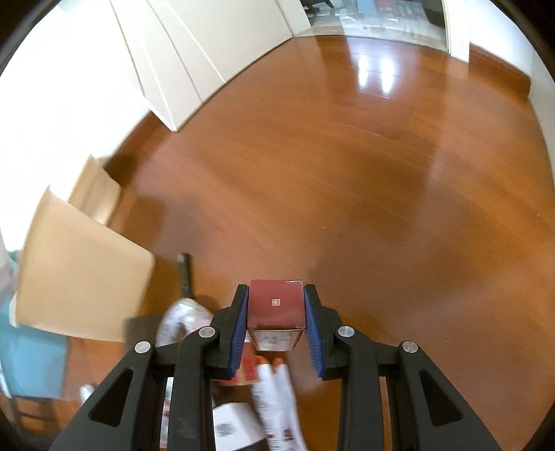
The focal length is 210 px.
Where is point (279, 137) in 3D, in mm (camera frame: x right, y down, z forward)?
(9, -189, 380)

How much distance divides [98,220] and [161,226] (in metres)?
0.334

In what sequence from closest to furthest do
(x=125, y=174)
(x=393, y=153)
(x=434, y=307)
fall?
(x=434, y=307) → (x=393, y=153) → (x=125, y=174)

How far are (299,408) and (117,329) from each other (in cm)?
31.6

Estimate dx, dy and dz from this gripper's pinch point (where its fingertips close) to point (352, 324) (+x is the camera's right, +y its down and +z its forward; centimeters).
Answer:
(8.4, 5.9, 8.0)

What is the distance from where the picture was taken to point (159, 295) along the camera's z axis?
0.330m

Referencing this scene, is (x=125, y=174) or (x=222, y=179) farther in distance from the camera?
(x=125, y=174)

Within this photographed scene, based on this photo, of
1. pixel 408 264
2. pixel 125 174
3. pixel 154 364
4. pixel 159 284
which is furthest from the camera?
pixel 125 174

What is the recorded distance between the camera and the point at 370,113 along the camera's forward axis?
0.322m

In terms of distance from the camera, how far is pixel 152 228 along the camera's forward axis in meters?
0.420

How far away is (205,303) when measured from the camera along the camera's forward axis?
0.290m

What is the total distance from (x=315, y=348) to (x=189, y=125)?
701 mm

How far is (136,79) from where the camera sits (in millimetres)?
389

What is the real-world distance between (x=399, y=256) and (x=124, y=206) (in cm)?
69.6

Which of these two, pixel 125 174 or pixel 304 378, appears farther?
pixel 125 174

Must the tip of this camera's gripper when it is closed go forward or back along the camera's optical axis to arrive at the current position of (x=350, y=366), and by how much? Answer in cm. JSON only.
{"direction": "back", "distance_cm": 6.9}

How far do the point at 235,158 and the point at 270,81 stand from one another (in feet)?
1.106

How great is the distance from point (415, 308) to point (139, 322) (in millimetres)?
405

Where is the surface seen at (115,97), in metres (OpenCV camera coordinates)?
(-0.629, -0.550, 0.533)

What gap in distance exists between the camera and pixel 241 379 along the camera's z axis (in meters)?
0.172

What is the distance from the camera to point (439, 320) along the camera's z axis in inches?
6.66

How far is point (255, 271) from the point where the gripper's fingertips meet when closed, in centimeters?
15.5

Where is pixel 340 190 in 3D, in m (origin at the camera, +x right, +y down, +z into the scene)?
(0.091, -0.063, 0.284)

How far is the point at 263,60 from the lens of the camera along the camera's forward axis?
2.124 ft

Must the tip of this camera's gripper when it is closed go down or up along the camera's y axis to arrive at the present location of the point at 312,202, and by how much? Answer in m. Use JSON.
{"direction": "up", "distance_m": 0.084}

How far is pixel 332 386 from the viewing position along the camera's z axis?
0.181 meters

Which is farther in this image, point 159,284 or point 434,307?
point 159,284
